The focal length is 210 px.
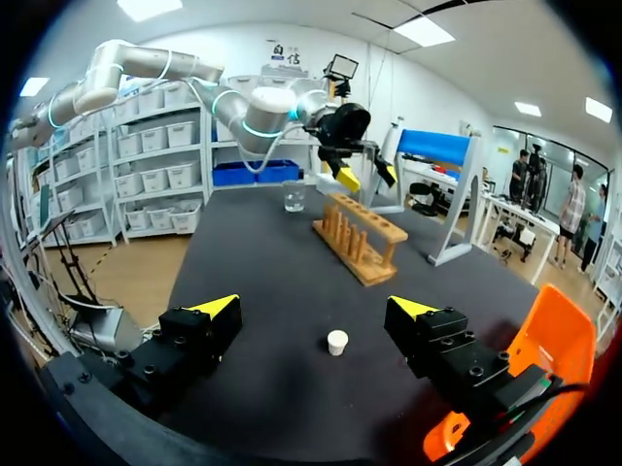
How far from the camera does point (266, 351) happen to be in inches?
7.76

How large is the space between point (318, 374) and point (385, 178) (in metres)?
0.339

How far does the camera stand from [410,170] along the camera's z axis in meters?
2.190

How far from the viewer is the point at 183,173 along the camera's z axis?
1.635 m

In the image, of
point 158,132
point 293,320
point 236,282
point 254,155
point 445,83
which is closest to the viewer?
point 293,320

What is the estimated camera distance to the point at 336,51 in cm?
199.2

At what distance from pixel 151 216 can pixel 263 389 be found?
89.18 inches

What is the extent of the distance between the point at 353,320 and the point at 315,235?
25.2 centimetres

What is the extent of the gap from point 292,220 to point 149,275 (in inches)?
62.49

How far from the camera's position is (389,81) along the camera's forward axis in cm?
237.8

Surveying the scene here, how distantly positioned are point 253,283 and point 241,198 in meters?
0.481

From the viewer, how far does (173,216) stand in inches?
63.60

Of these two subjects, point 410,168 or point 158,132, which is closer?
point 158,132

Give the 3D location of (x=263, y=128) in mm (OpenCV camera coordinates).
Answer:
(-115, -221, 414)

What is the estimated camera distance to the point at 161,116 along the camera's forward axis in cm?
154.6

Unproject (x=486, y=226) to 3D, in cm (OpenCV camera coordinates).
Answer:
(156.2, -0.2, 138.7)

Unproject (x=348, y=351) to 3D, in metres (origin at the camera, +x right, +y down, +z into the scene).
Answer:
(0.038, 0.143, 0.202)

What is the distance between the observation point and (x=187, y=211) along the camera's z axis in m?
1.877

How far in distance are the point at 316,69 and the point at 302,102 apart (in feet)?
7.792

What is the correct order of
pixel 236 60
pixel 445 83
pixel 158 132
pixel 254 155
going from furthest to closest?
pixel 445 83 → pixel 236 60 → pixel 158 132 → pixel 254 155

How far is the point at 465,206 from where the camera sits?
2.894 metres

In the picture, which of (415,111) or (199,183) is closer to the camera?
(199,183)
